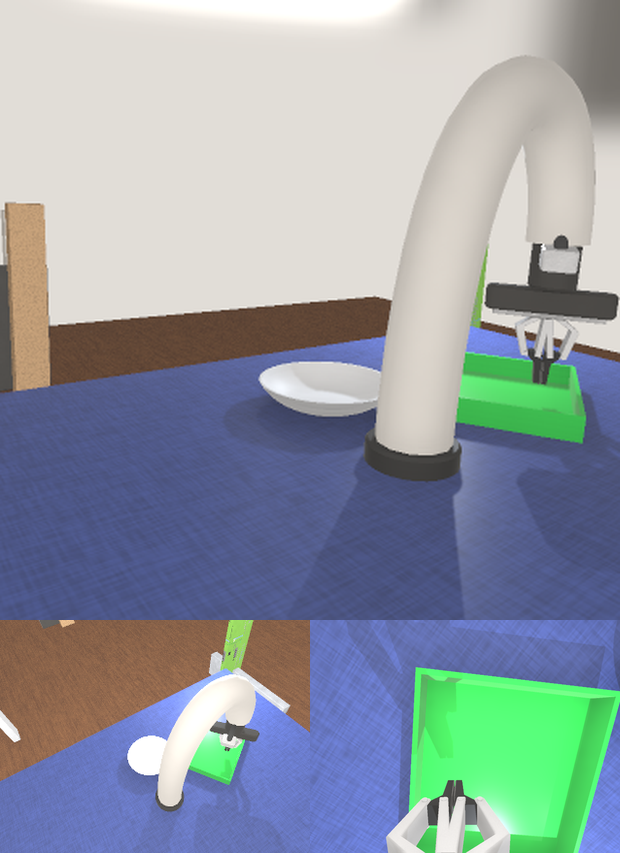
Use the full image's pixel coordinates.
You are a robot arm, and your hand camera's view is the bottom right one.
### Need depth of the tray at (511, 753) from the camera. In cm, please. Leave out the unit.
17.6

### I want to know how far the tray at (511, 753) is from point (598, 642). In cm, please. Leave out the unit.
14.8

### Please estimate how far point (362, 798) lies from point (529, 817). In cm, please. Leave out the unit.
21.0

### Work out how far point (338, 782) is from point (527, 787). In cm, please. Leave out the unit.
22.8

### What's farther from the viewpoint: point (571, 665) or point (529, 817)?
point (529, 817)

### How far does the camera sit from point (527, 787), in cm? Leave out the unit.
18.4

### Which of the two, point (362, 798) or point (598, 642), is further from the camera?
point (362, 798)

### Estimate how far from the lens point (522, 802) is. In cm, please. Leave out the unit.
18.8

